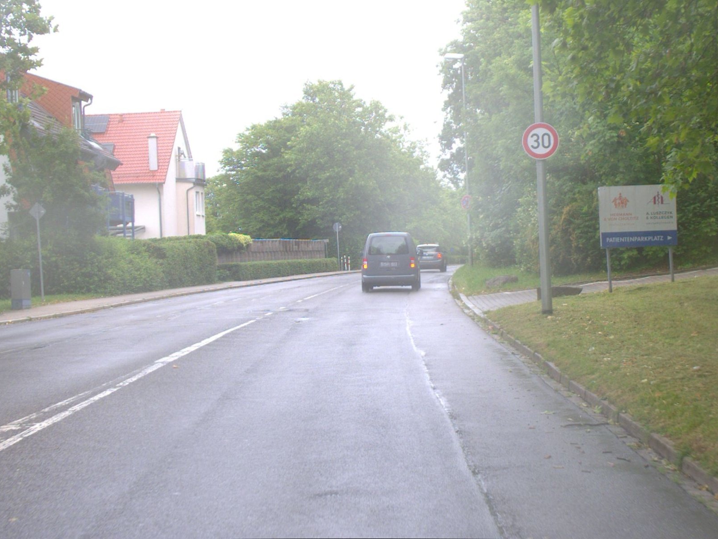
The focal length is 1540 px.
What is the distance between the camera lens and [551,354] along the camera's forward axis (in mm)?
19085

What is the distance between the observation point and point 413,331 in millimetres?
25330

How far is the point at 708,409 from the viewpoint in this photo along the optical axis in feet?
38.4

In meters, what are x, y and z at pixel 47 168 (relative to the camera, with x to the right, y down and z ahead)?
(-10.73, -3.47, 52.93)

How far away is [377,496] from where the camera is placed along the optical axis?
9.27 metres

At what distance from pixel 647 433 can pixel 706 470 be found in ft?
6.73

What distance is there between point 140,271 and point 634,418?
4351 cm

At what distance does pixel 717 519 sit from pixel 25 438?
592 cm

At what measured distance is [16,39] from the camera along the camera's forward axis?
92.3 ft

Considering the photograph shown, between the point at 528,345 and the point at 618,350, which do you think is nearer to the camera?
the point at 618,350

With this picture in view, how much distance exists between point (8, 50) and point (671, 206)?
13070 mm

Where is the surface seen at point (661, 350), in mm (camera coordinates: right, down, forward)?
(3337, 885, 16979)

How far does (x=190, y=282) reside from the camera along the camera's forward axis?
63102mm

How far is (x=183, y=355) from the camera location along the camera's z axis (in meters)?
20.7

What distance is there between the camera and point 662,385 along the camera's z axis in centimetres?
1357

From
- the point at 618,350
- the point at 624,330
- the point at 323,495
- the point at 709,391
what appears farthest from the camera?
the point at 624,330

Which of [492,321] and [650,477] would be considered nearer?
[650,477]

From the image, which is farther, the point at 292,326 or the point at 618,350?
the point at 292,326

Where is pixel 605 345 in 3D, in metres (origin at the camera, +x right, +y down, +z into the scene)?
(2.95, 0.90, 18.39)

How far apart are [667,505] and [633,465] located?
5.76 ft

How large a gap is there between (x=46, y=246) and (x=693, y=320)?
113 ft

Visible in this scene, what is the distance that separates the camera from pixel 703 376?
13768 mm

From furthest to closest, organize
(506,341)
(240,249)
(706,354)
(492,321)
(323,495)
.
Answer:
(240,249) > (492,321) > (506,341) > (706,354) > (323,495)
